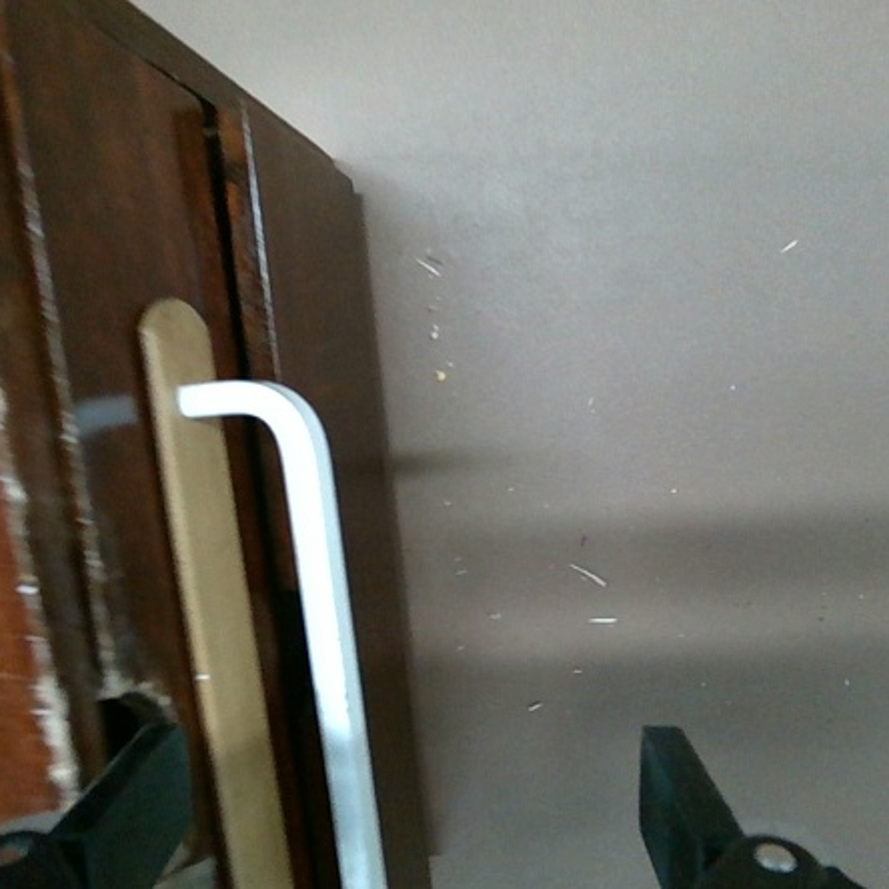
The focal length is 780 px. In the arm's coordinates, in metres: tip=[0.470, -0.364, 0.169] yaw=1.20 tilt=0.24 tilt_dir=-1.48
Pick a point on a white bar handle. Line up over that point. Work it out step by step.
White bar handle: at (331, 641)
Spot straight below the gripper: (490, 555)
Error right in the picture ≈ -0.017 m
Error up in the picture ≈ 0.021 m, after correcting for the viewing angle (in raw pixels, the point is below the landing spot)
Picture right, in the arm's axes = (cos(yaw), sin(yaw)) = (cos(1.20), sin(1.20)) = (0.362, 0.932)
Picture up, in the arm's axes = (-sin(yaw), cos(yaw)) = (-0.932, 0.362)
Move = error right × picture right + error up × picture up = -0.017 × (0.362, 0.932) + 0.021 × (-0.932, 0.362) = (-0.026, -0.008) m
Target = tip + move = (0.470, -0.364) + (-0.026, -0.008) = (0.444, -0.372) m
Distance to move = √((-0.026)² + (-0.008)²) = 0.027 m
Lined up before moving (within 0.02 m)? 0.027 ≥ 0.02, so no
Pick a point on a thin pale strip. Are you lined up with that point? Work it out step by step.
Thin pale strip: at (211, 663)
Spot straight below the gripper: (490, 555)
Error right in the picture ≈ -0.040 m
Error up in the picture ≈ 0.021 m, after correcting for the viewing angle (in raw pixels, the point is below the landing spot)
Picture right, in the arm's axes = (cos(yaw), sin(yaw)) = (cos(1.20), sin(1.20)) = (0.362, 0.932)
Picture up, in the arm's axes = (-sin(yaw), cos(yaw)) = (-0.932, 0.362)
Move = error right × picture right + error up × picture up = -0.040 × (0.362, 0.932) + 0.021 × (-0.932, 0.362) = (-0.034, -0.030) m
Target = tip + move = (0.470, -0.364) + (-0.034, -0.030) = (0.436, -0.394) m
Distance to move = √((-0.034)² + (-0.030)²) = 0.045 m
Lined up (within 0.02 m)? 0.045 ≥ 0.02, so no
